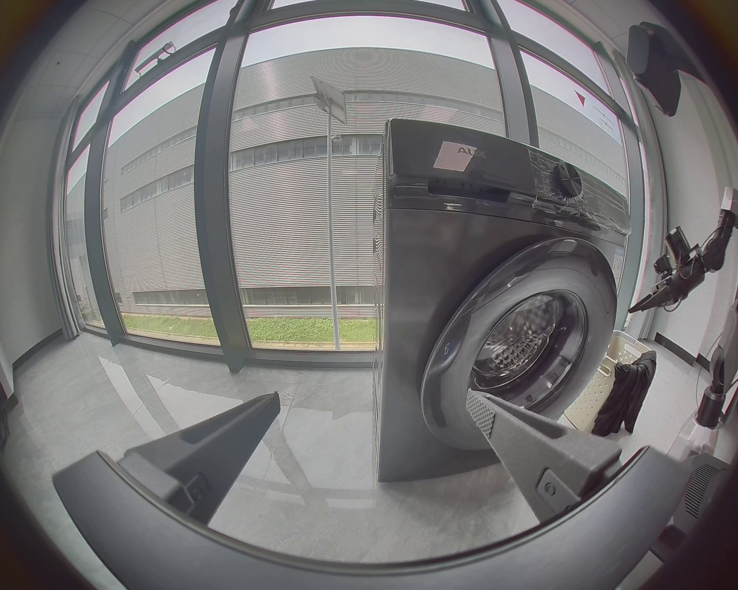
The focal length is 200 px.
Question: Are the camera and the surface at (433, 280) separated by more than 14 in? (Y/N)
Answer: N

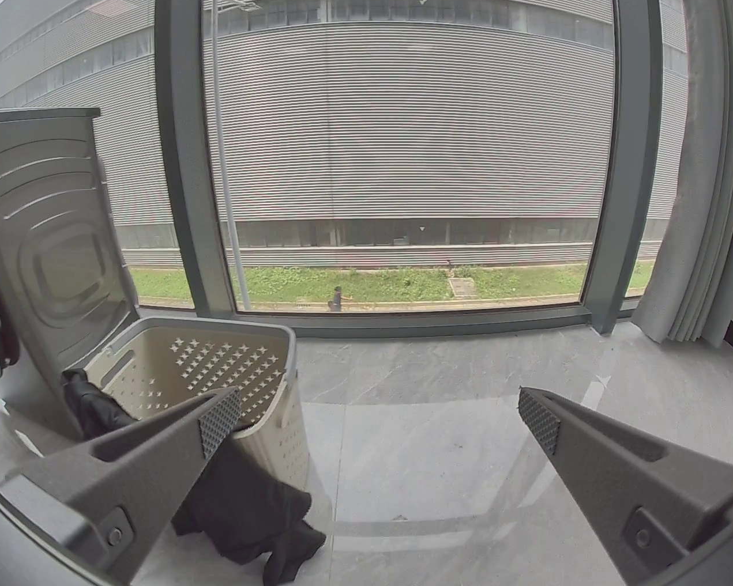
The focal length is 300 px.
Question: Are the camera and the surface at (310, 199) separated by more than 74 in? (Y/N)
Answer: N

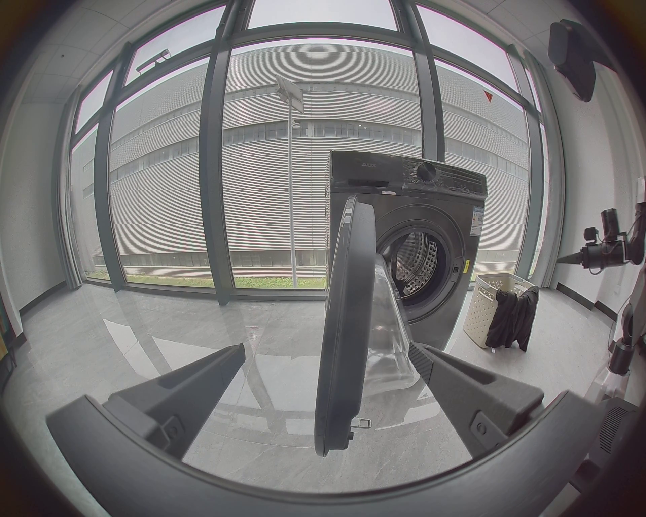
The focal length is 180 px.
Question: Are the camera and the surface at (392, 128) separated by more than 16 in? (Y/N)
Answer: Y

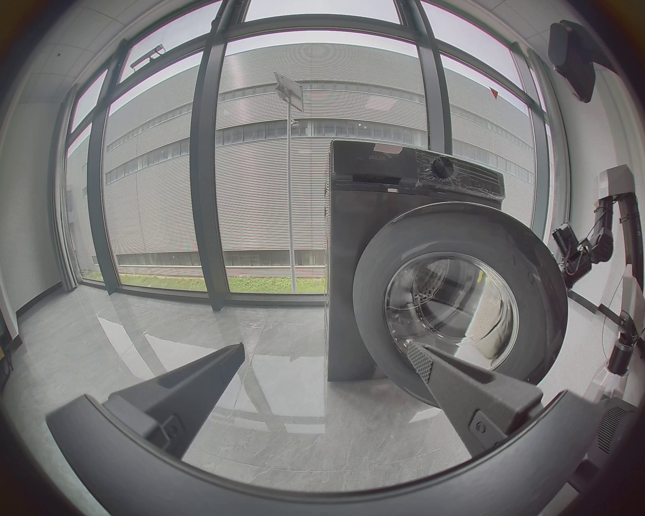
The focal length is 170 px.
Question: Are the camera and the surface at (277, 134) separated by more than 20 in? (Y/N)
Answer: Y

